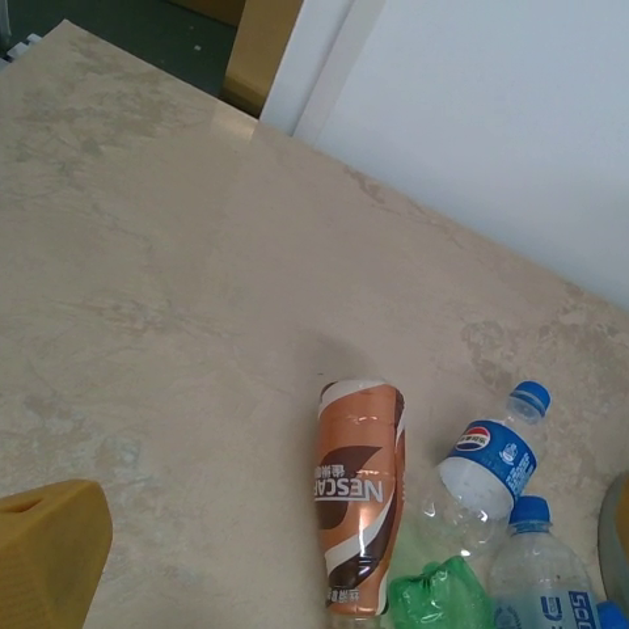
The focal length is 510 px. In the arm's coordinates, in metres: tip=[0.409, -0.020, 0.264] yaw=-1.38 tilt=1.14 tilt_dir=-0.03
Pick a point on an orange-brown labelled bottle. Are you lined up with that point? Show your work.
Orange-brown labelled bottle: pixel (361, 464)
Where the gripper would land if it went straight down: (154, 615)
Error right in the picture: about 0.094 m
Error up in the picture: about 0.081 m
Picture right, in the arm's axes = (cos(yaw), sin(yaw)) = (cos(-1.38), sin(-1.38)) = (0.190, -0.982)
Picture up, in the arm's axes = (-sin(yaw), cos(yaw)) = (0.982, 0.190)
Move = error right * picture right + error up * picture up = 0.094 * (0.190, -0.982) + 0.081 * (0.982, 0.190) = (0.097, -0.077) m
Target = tip + move = (0.409, -0.020) + (0.097, -0.077) = (0.506, -0.097) m
Distance to move = sqrt(0.097^2 + (-0.077)^2) = 0.124 m
Lined up (within 0.02 m)? 0.124 >= 0.02, so no
